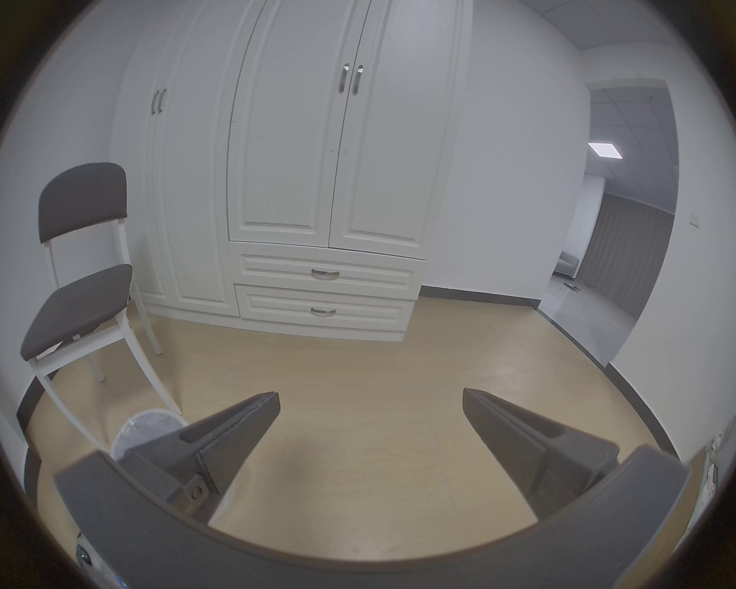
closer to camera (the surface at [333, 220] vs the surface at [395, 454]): The surface at [395, 454].
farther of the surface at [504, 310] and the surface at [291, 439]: The surface at [504, 310].
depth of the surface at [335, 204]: 65.5 cm.
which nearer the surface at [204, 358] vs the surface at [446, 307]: The surface at [204, 358].
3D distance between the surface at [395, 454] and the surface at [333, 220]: 80.4 cm.
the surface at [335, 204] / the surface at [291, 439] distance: 78.1 cm.
